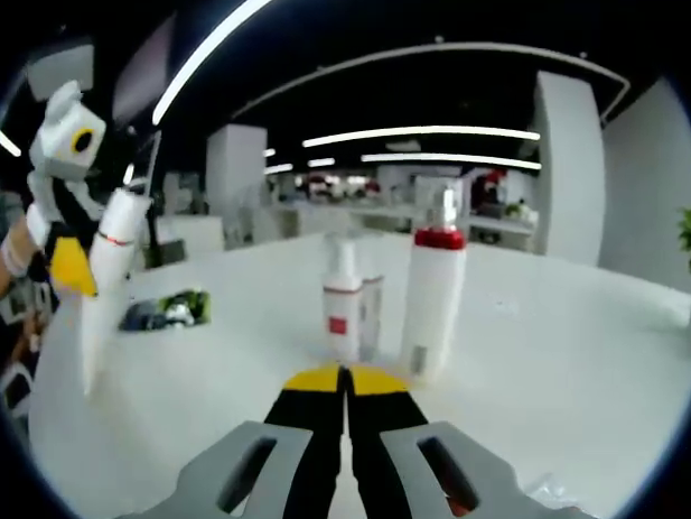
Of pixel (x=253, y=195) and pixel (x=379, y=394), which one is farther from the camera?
pixel (x=253, y=195)
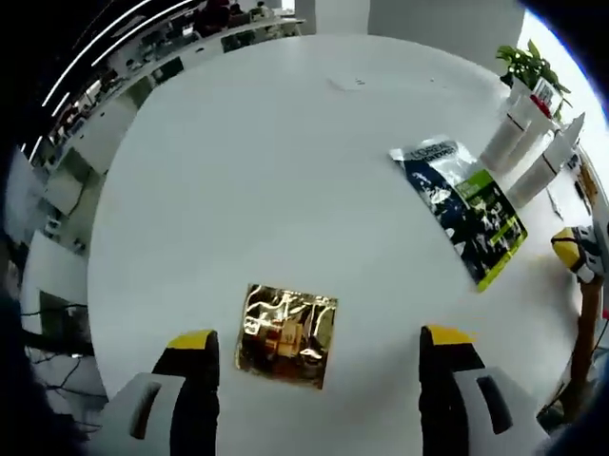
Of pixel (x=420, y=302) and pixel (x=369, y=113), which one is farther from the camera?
pixel (x=369, y=113)
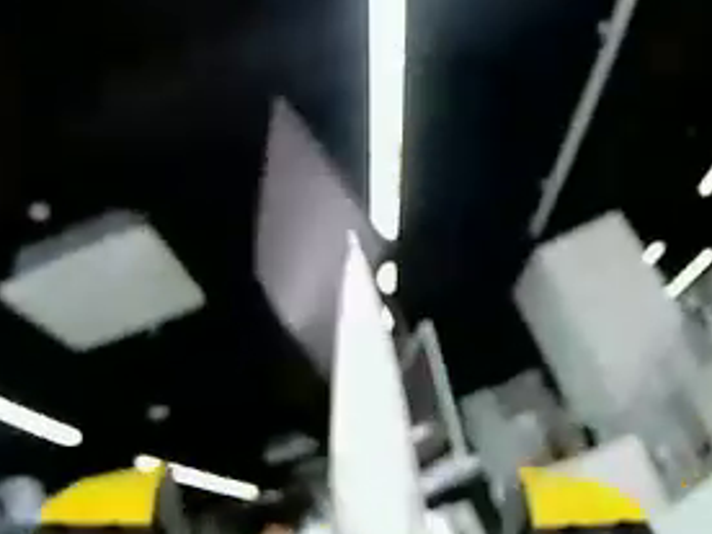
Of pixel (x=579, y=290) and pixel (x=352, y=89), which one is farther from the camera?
pixel (x=579, y=290)
